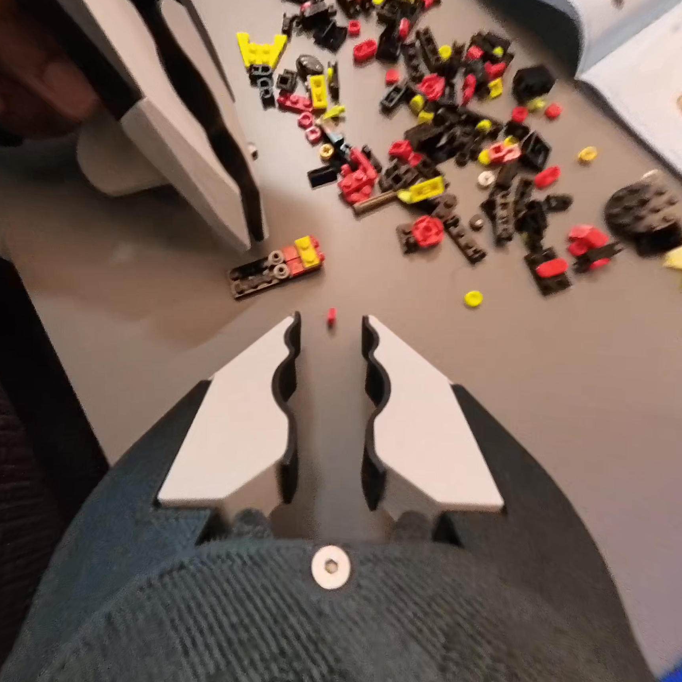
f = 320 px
[request] what depth is the surface at [197, 365] at
(Unit: mm)
[reply] 162mm.
[request] From where this photo was taken, how far away is the surface at [329, 200]? (Unit: mm)
[reply] 185mm.
[request] What's the camera's distance to the surface at [622, 266]? (Unit: mm)
[reply] 184mm.
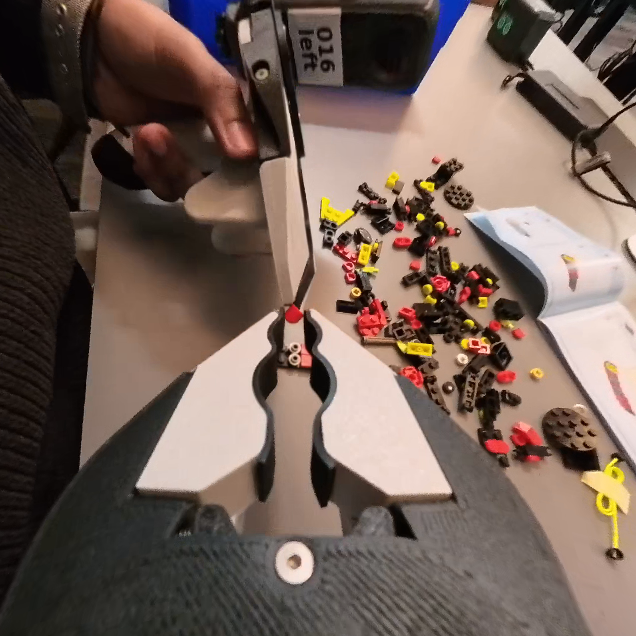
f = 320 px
[request] what depth is the surface at [151, 209] at
(Unit: mm)
[reply] 241mm.
[request] From where this photo was taken, how far away is the surface at [625, 556]? (Unit: mm)
[reply] 205mm.
[request] What's the camera's distance to the surface at [545, 345]? (Unit: mm)
[reply] 279mm.
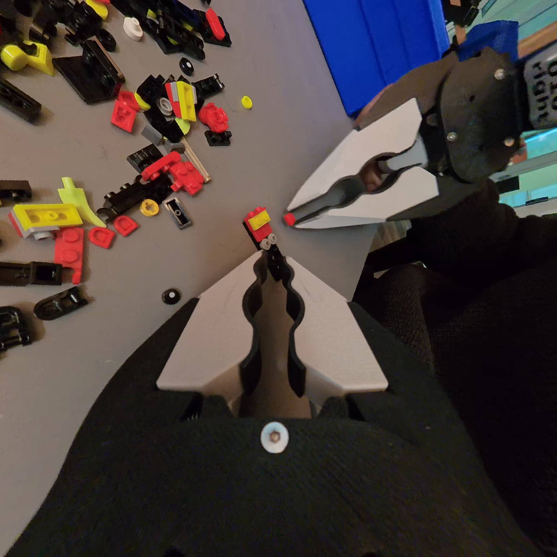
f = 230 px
[request] what depth is the surface at [410, 133] at
(Unit: mm)
[reply] 152mm.
[request] From where this photo was taken, how far away is the surface at [4, 304]? (Unit: mm)
[reply] 79mm.
[request] What's the camera's distance to the surface at [457, 254]? (Unit: mm)
[reply] 336mm.
